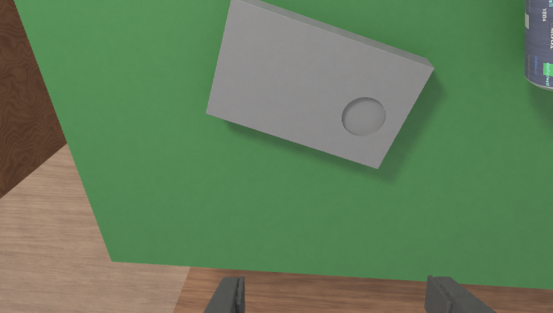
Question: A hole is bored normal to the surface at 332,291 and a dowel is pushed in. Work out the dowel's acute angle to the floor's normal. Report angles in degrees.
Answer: 90

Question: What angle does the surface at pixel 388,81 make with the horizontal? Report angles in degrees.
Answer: 0

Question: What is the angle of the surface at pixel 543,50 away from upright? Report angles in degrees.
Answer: 22

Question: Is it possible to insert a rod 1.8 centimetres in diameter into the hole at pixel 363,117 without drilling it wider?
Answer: Yes

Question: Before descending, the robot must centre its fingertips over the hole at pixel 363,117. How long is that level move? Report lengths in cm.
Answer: 3.8

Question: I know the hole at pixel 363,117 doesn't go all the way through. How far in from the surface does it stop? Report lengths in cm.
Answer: 0.4

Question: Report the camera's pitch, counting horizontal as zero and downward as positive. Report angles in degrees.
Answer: 58

